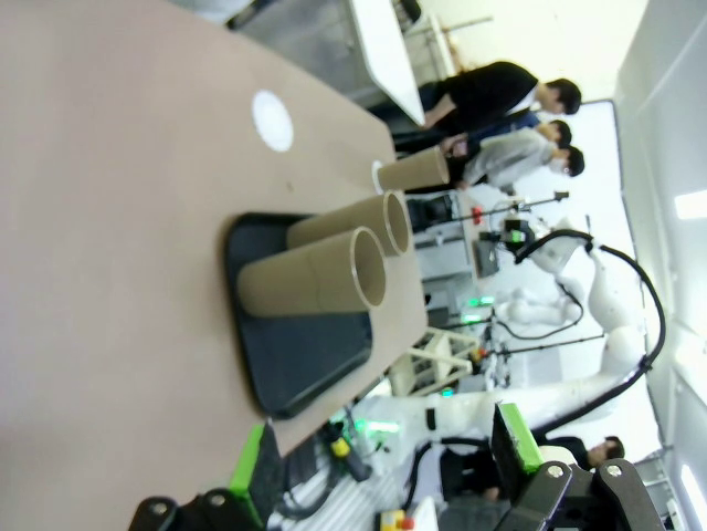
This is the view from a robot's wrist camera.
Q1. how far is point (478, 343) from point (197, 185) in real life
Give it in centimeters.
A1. Looks like 216.0 centimeters.

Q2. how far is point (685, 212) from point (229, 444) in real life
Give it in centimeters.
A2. Looks like 374.6 centimeters.

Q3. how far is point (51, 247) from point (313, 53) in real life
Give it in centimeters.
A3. Looks like 264.9 centimeters.

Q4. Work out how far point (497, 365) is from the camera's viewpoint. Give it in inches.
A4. Close to 106.7 inches.

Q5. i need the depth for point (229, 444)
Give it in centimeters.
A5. Roughly 40.2 centimeters from the viewpoint.

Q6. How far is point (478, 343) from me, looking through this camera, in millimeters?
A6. That's 2305 millimeters.

